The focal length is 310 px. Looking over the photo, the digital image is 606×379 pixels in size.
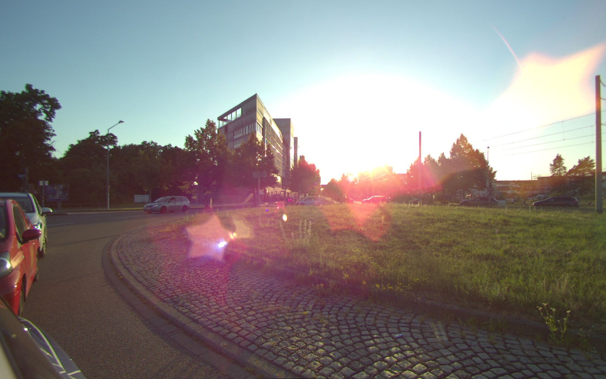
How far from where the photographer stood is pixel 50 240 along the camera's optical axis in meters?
10.9

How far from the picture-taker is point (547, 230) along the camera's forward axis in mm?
9005

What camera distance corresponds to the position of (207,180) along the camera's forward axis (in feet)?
153

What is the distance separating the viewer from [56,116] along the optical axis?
42.7 m

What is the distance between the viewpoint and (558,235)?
8.20 m

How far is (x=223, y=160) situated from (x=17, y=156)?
26058 mm

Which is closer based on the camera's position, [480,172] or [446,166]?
[480,172]

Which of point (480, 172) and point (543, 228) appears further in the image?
point (480, 172)

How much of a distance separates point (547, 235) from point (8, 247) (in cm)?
1063

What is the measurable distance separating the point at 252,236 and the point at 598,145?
22.7 meters

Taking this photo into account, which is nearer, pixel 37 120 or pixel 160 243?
pixel 160 243

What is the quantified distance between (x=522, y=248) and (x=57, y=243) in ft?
41.8

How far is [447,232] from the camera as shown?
875 centimetres

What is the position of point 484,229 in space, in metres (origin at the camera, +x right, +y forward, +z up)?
(5.95, 10.04, -1.26)

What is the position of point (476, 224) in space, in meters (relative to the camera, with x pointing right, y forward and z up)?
(6.23, 11.01, -1.24)

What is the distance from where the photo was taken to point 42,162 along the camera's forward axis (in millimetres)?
39435

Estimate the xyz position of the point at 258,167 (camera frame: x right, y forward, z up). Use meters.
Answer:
(-7.21, 57.07, 3.62)

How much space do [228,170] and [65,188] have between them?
84.1 ft

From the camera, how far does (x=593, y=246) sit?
6359 millimetres

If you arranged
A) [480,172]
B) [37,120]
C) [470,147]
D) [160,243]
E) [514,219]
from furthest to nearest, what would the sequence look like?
1. [470,147]
2. [480,172]
3. [37,120]
4. [514,219]
5. [160,243]

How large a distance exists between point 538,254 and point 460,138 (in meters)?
71.6

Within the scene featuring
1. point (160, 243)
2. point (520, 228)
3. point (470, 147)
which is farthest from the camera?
point (470, 147)

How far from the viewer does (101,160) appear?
68.2m
